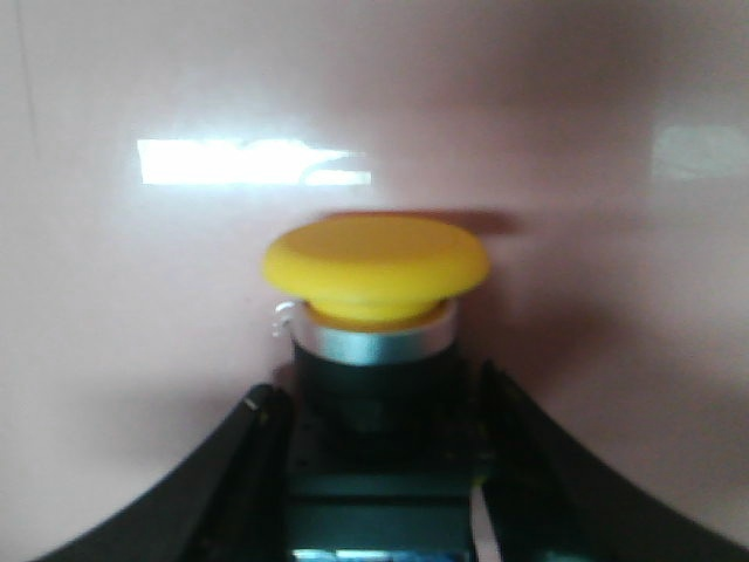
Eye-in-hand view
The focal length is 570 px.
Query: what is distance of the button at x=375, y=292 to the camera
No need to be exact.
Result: 9 cm
